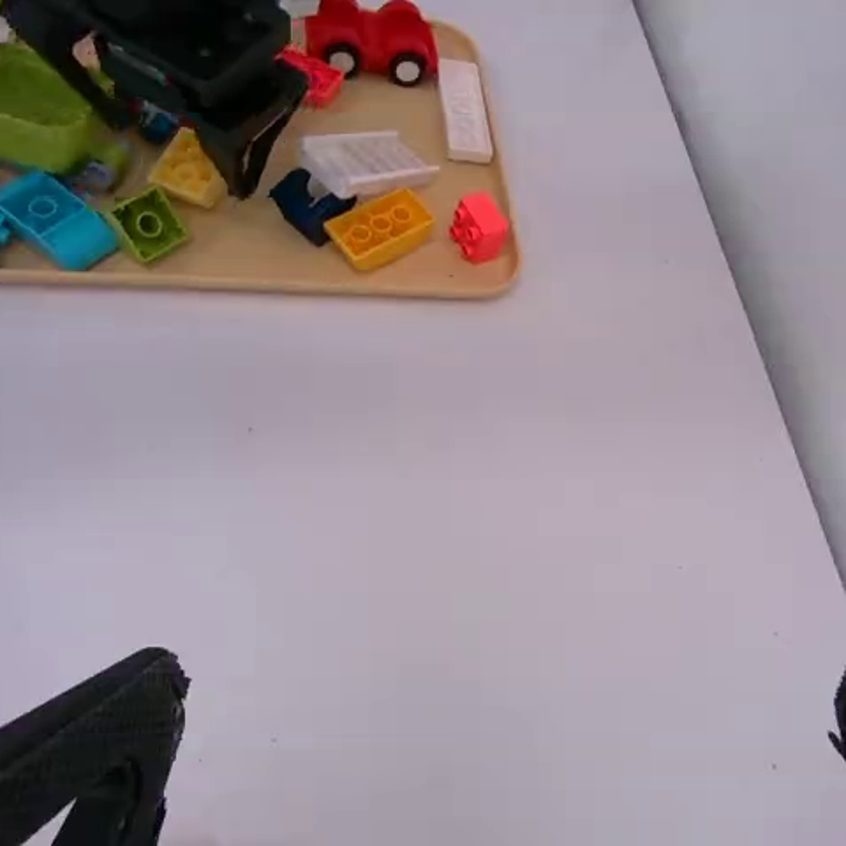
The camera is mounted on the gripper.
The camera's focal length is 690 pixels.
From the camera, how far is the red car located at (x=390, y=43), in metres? It's 0.498 m away.
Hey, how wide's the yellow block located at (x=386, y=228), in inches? It measures about 1.6 in.
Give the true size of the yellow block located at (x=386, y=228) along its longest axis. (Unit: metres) I'd say 0.062 m.
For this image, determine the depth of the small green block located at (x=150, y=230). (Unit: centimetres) Approximately 39.3 cm.
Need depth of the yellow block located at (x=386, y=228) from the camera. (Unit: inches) Estimated at 17.2 in.
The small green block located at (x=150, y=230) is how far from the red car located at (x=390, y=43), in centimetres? Roughly 23.0 cm.
